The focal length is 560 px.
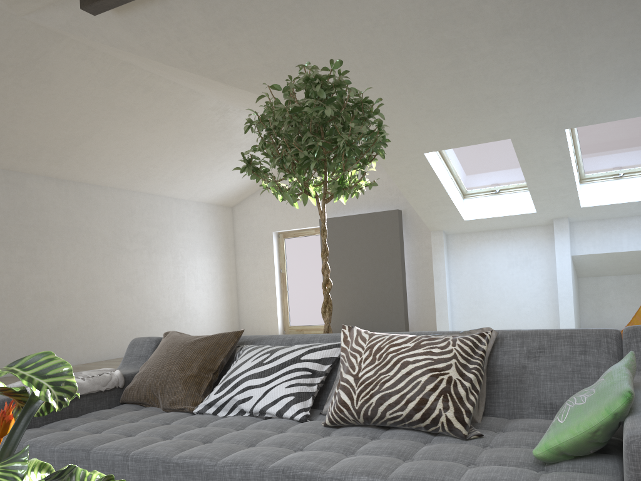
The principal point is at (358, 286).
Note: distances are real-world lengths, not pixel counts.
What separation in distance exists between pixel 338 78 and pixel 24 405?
2149mm

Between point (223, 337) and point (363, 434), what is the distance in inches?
36.8

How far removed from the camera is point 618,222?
307 inches

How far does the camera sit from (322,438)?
175 centimetres

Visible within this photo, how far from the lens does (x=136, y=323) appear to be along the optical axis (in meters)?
9.33

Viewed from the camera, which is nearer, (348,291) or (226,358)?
(226,358)

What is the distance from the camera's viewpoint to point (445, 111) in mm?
6017

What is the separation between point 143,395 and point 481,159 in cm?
608

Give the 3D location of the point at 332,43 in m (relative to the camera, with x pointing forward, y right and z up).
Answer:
(5.26, -0.25, 2.30)

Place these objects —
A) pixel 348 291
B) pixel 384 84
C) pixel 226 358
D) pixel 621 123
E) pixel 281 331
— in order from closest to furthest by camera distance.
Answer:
1. pixel 226 358
2. pixel 384 84
3. pixel 621 123
4. pixel 348 291
5. pixel 281 331

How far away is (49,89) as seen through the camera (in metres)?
6.42

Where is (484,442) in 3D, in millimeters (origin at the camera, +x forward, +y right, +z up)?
(1617, 366, -453)

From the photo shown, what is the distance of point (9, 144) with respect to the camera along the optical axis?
7053 millimetres

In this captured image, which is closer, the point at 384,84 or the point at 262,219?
the point at 384,84

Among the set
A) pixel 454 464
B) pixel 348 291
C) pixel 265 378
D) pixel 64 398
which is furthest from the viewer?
pixel 348 291

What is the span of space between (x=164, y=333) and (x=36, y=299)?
20.2 ft

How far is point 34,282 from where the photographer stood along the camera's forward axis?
25.5 ft

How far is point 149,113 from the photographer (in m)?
7.58

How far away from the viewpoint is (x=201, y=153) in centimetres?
915

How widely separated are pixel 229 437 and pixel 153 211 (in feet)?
28.8

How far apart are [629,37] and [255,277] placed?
8356mm

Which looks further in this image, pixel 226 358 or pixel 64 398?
pixel 226 358

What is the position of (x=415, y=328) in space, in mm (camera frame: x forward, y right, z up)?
(10053, 1020, -757)
